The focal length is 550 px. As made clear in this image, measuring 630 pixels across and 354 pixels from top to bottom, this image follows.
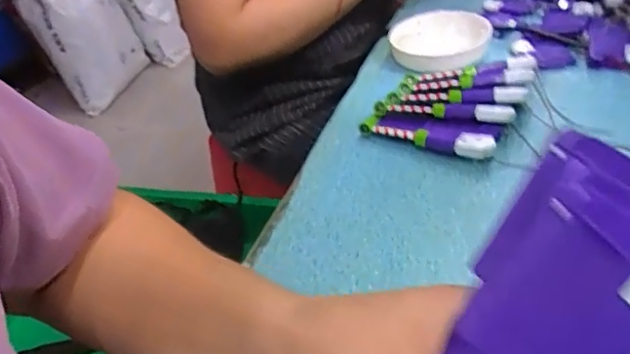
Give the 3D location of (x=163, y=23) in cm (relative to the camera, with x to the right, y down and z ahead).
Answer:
(-72.0, -73.3, 264.9)

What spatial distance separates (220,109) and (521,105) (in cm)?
50.0

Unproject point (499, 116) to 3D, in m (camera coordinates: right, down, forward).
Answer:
(0.153, -0.050, 0.447)

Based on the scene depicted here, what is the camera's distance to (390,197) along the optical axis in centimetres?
42.9

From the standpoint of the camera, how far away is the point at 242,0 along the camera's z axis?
0.668 meters

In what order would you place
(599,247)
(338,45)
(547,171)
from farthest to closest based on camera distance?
(338,45) > (547,171) > (599,247)

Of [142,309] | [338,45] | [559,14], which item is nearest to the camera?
[142,309]

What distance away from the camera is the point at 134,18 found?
265.8cm

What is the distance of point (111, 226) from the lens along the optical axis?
1.069 feet

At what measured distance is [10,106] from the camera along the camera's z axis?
0.269m

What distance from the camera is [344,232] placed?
40.2 cm

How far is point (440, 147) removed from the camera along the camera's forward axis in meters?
0.457

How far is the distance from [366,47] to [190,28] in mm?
256

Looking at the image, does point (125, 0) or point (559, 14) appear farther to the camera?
point (125, 0)

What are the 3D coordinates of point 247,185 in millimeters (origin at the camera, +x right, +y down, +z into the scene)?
(-111, 14, 923)

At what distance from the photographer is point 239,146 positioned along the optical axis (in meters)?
0.874

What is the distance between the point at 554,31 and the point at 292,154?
396 millimetres

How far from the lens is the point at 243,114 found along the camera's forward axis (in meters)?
0.858

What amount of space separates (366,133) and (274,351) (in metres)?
0.298

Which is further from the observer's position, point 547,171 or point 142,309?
point 142,309

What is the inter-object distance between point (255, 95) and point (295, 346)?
0.657 m

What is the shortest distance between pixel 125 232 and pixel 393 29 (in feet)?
1.354

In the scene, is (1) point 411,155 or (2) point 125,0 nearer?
(1) point 411,155
